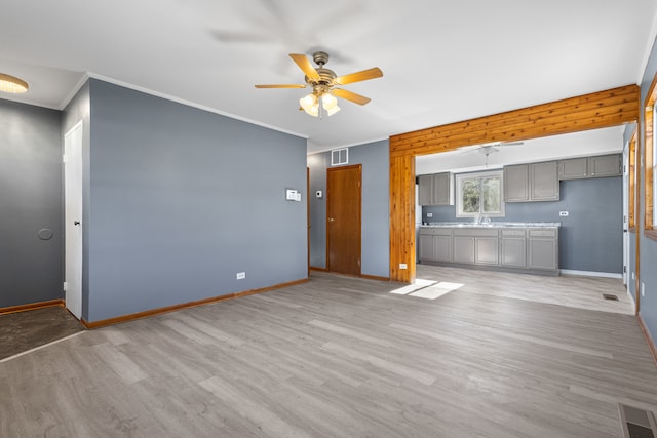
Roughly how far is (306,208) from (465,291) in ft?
9.71

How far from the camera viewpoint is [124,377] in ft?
7.07

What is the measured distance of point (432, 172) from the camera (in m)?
7.82

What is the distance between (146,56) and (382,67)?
7.27 ft

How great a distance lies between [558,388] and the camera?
1993 millimetres

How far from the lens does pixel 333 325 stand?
321 cm

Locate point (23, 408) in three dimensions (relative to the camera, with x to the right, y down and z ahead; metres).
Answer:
(-1.80, 1.12, 1.81)

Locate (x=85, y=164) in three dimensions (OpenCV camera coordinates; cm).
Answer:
(-255, -57, 322)

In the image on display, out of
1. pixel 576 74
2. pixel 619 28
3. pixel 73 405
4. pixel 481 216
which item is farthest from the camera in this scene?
pixel 481 216

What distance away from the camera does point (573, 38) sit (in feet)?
8.32

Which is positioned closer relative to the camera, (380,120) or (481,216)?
(380,120)

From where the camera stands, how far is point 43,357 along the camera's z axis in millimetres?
2486

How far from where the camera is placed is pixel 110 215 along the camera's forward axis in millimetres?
3234

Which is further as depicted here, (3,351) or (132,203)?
(132,203)

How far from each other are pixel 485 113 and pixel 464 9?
2.37 meters

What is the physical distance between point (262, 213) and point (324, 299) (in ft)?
5.38

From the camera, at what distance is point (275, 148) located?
16.5 ft

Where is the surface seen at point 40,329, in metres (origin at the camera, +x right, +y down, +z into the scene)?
(-2.93, 1.13, 3.12)

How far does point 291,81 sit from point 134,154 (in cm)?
192

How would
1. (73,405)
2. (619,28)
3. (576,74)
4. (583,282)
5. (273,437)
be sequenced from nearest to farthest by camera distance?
(273,437) < (73,405) < (619,28) < (576,74) < (583,282)

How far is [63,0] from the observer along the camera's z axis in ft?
6.89

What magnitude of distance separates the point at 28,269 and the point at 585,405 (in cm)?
566

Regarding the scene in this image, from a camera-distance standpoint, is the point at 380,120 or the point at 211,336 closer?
the point at 211,336
